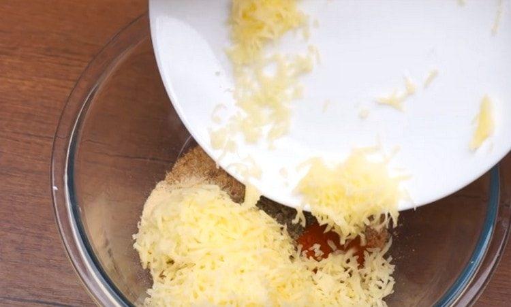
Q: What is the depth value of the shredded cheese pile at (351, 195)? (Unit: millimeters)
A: about 473 millimeters
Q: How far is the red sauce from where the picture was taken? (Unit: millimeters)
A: about 509 millimeters
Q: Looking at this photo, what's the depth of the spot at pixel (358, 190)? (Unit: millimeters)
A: about 471 millimeters
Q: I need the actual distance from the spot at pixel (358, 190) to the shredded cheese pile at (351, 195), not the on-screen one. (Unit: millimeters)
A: about 5 millimeters
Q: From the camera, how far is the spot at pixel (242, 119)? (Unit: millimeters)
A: about 497 millimeters
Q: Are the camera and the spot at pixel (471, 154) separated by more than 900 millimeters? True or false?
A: false
